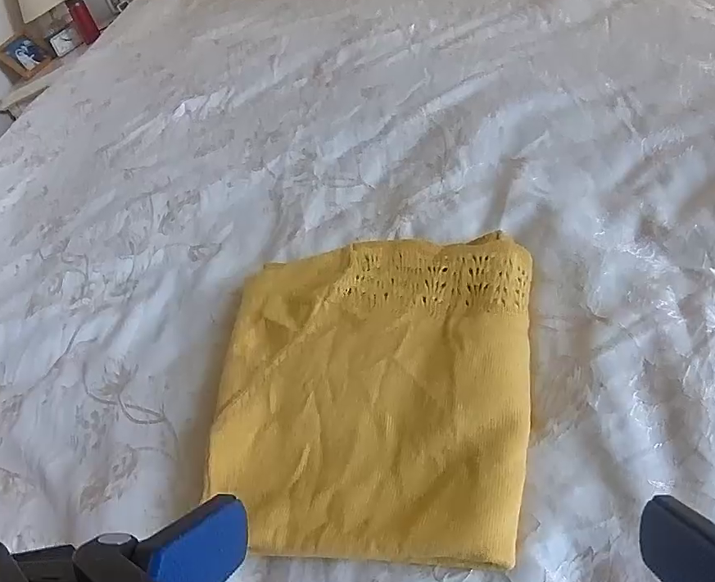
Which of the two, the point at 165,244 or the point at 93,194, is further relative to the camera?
the point at 93,194

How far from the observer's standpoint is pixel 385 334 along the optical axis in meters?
0.374

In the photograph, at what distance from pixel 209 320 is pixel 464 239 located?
8.08 inches

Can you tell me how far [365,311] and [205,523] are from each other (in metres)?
0.286

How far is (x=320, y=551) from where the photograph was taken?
0.296 metres

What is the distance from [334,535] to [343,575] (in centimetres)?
2.3

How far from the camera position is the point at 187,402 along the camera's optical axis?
416 millimetres

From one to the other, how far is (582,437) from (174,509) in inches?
9.84

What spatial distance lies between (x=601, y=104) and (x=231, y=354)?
38.6 cm

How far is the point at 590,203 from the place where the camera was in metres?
0.424

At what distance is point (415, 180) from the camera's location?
0.507m

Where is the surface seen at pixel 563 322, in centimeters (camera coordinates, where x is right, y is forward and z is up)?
(12.4, 35.2, -1.8)

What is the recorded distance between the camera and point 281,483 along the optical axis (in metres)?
0.333

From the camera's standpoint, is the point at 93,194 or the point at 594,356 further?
the point at 93,194

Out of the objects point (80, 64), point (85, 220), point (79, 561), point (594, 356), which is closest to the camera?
point (79, 561)

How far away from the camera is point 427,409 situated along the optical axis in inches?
12.86

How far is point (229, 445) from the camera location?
0.351 m

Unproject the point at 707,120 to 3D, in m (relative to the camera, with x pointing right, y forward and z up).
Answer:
(0.292, 0.449, 0.156)

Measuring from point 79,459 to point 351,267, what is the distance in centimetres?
24.9

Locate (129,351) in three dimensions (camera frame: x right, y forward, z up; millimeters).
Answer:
(-189, 477, -45)

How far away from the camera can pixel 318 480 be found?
1.066ft

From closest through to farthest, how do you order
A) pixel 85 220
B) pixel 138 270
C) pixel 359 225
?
pixel 359 225 → pixel 138 270 → pixel 85 220

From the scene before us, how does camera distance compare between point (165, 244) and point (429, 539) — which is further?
point (165, 244)
